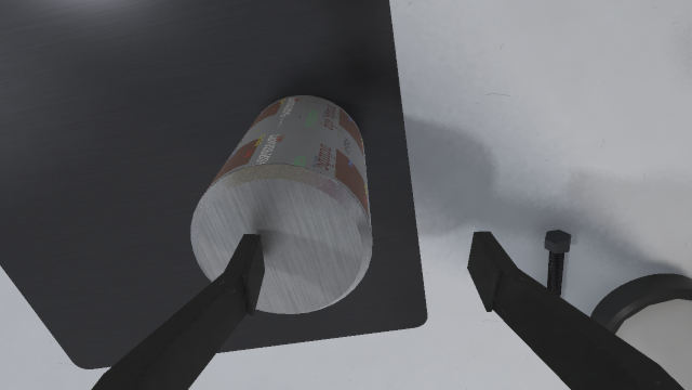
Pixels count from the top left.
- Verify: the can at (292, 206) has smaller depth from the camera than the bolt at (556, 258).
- yes
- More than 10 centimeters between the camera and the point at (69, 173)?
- yes
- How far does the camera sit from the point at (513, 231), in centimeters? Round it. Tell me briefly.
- The point at (513, 231) is at a depth of 28 centimeters.
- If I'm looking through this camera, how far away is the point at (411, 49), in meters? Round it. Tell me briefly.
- The range from the camera to the point at (411, 49) is 0.23 meters.
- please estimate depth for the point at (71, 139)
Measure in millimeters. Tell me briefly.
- The point at (71, 139) is at a depth of 252 millimeters.
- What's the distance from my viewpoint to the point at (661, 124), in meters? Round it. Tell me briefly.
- The point at (661, 124) sits 0.25 meters from the camera.
